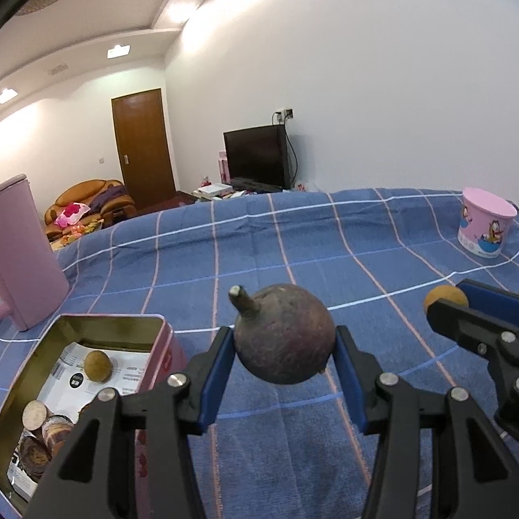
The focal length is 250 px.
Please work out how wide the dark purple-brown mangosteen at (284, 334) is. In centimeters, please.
The physical width of the dark purple-brown mangosteen at (284, 334) comes out to 4.5 cm.

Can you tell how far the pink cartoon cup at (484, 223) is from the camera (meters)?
From where the picture was taken, the pink cartoon cup at (484, 223) is about 0.269 m away.

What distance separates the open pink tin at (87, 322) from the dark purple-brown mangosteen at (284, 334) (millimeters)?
As the crow flies, the open pink tin at (87, 322) to the dark purple-brown mangosteen at (284, 334) is 210 mm.

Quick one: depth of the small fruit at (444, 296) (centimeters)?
The distance from the camera to the small fruit at (444, 296) is 11.1 cm.

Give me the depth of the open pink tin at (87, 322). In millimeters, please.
In this image, the depth of the open pink tin at (87, 322) is roughly 180 mm.

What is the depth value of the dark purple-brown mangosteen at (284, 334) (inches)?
The distance from the camera to the dark purple-brown mangosteen at (284, 334) is 3.8 in.

